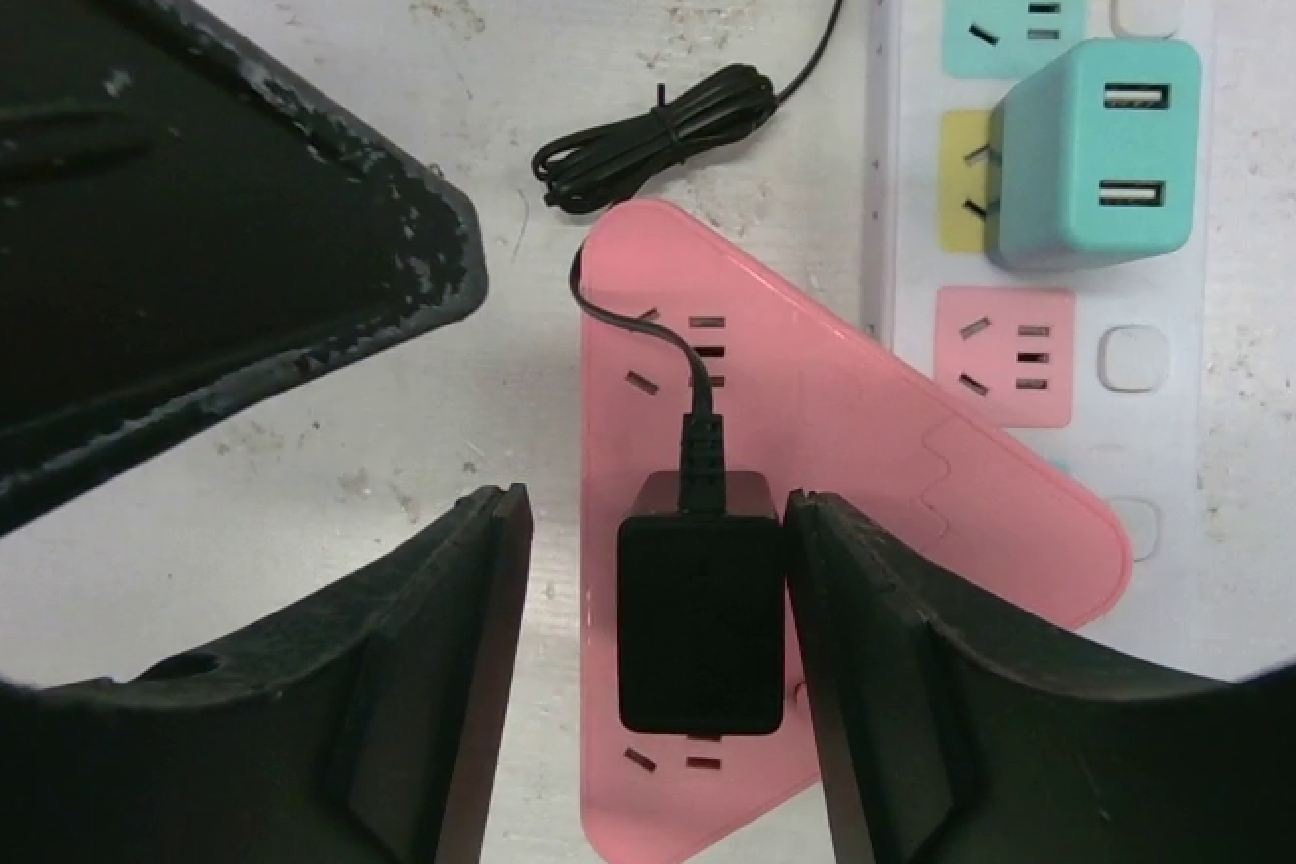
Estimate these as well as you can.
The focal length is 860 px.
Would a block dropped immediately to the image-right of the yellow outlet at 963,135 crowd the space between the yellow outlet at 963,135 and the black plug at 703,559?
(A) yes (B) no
B
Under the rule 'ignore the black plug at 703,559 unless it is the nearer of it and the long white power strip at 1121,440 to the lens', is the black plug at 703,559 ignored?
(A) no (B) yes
A
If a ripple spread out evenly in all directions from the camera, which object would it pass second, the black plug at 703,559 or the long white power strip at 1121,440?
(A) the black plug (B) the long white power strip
B
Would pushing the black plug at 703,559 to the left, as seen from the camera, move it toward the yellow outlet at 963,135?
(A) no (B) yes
A
